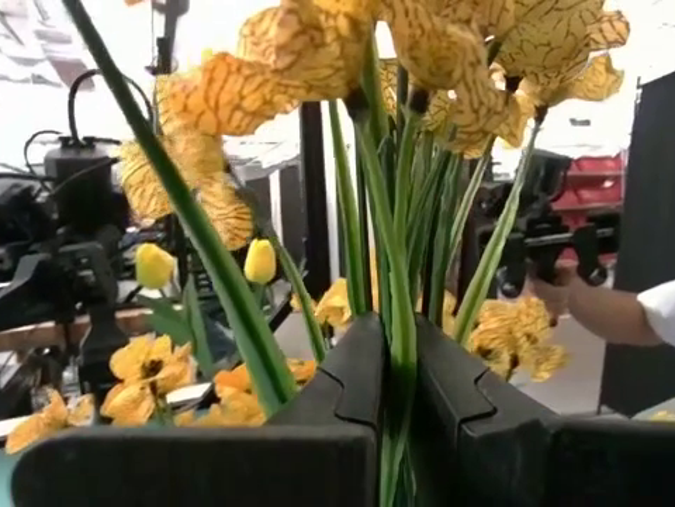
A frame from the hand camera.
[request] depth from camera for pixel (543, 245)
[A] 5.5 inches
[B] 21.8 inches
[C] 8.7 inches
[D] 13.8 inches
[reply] B
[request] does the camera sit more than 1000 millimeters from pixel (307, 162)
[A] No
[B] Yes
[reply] A
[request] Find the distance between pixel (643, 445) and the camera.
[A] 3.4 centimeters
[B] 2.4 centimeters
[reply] A
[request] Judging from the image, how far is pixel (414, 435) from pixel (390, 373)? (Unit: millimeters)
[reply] 12 millimeters.
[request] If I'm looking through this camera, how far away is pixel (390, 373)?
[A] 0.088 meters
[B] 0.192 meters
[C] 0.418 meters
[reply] A
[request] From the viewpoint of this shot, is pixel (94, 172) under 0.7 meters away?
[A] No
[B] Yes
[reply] B
